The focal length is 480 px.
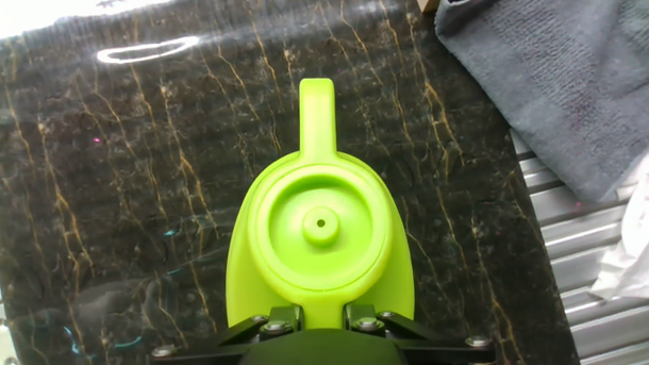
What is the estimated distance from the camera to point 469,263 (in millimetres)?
551

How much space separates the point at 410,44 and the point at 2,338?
57.9cm

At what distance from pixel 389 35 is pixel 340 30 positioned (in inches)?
2.25

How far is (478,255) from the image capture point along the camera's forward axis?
55.1 centimetres

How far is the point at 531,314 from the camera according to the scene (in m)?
0.549

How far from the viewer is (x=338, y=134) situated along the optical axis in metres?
0.556

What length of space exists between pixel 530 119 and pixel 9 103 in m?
0.595

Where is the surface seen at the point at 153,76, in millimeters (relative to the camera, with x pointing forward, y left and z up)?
(560, 197, 123)

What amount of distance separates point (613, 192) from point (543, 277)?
0.121 metres

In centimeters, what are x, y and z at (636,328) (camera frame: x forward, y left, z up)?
(54.8, -35.8, -16.7)

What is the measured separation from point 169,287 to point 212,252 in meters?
0.063

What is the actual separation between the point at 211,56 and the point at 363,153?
0.209 meters

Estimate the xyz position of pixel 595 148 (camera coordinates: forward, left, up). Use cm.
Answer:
(53.1, -30.0, 3.8)

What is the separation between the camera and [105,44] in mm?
562

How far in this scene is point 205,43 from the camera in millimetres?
560

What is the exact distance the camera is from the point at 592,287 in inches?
21.55

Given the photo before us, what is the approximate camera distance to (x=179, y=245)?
21.92 inches

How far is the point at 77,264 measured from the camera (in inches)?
21.99
